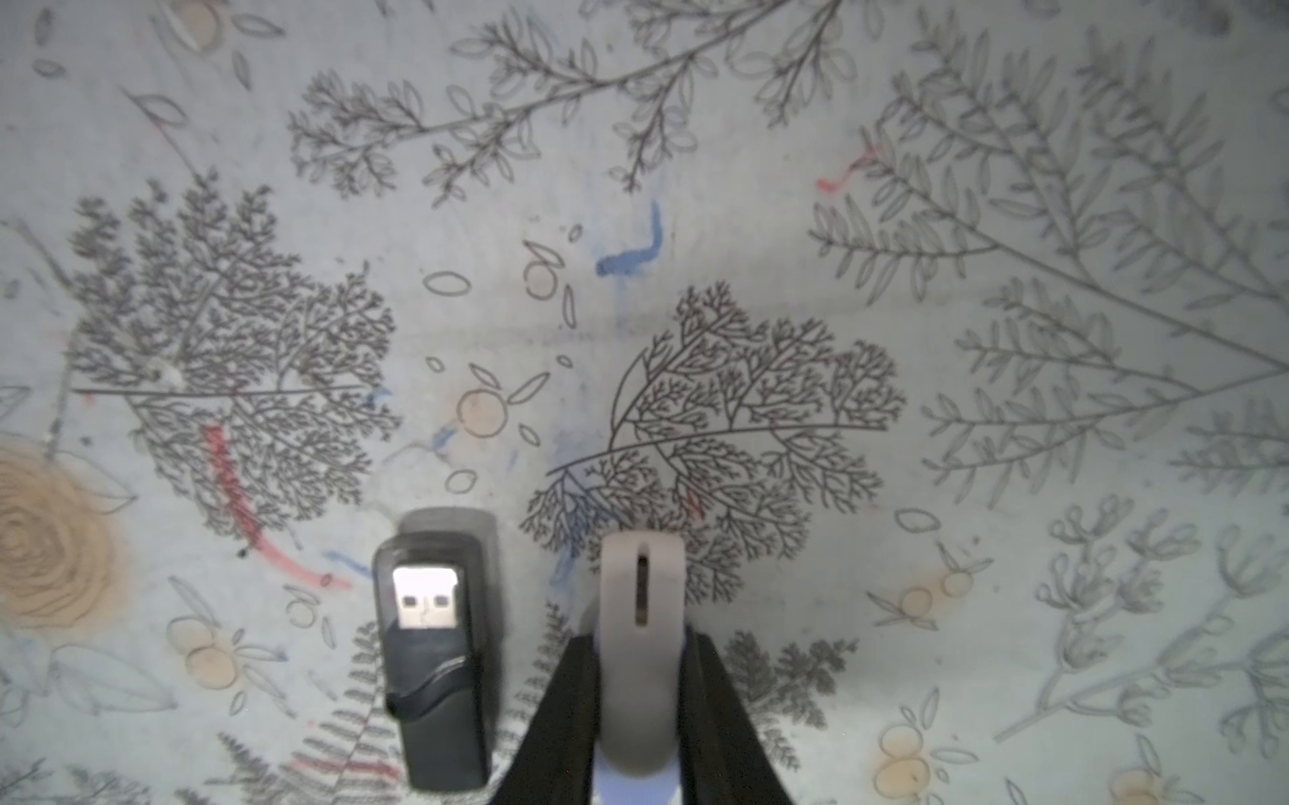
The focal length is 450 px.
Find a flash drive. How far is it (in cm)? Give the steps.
Pixel: (427, 565)
Endpoints: (384, 666), (489, 656)
Apparent size = √((489 - 384)² + (666 - 656)²) = 105 px
Real size ≈ 2.0 cm
Depth = focal length · real size / apparent size = 450 · 2.0 / 105 = 8.6 cm
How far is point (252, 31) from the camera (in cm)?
7.2
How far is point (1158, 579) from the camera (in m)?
0.09
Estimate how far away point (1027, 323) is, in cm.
8.3
